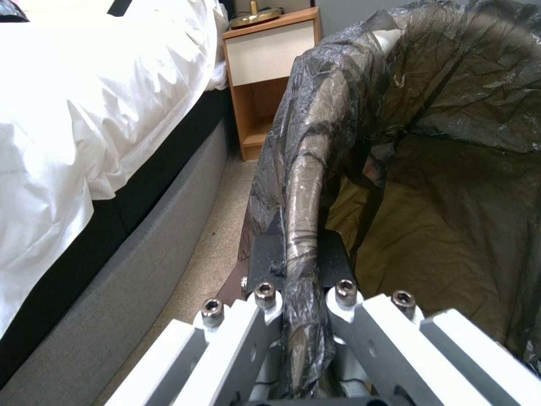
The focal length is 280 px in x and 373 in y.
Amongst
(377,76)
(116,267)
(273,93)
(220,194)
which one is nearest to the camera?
(377,76)

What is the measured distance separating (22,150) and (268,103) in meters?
1.082

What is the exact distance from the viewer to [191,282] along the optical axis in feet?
2.520

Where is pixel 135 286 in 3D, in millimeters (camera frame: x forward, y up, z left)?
(615, -138, 302)

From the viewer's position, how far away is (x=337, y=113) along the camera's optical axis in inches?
5.43

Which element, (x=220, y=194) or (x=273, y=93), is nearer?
(x=220, y=194)

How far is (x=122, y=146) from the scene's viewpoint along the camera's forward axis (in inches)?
21.67

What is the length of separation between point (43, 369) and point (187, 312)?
295 millimetres

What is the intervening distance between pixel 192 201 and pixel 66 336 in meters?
0.400

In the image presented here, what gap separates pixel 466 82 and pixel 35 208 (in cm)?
50.9

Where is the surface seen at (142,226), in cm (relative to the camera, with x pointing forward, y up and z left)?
(64.9, -3.8, 30.1)

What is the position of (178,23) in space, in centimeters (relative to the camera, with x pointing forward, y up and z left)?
(75.2, 37.5, 25.1)

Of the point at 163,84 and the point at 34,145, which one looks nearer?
the point at 34,145

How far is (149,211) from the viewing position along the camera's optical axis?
0.685m

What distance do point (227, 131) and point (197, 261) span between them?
0.479 metres

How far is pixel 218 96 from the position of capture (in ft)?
3.373

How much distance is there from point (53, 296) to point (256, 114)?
3.469 feet

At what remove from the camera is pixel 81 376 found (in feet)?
1.711

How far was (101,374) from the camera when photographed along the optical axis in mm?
560

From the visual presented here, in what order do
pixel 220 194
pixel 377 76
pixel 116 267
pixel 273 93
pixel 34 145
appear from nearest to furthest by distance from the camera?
pixel 377 76 < pixel 34 145 < pixel 116 267 < pixel 220 194 < pixel 273 93

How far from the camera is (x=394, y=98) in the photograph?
180 millimetres

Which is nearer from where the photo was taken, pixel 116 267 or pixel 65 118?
pixel 65 118

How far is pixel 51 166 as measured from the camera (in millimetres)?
391
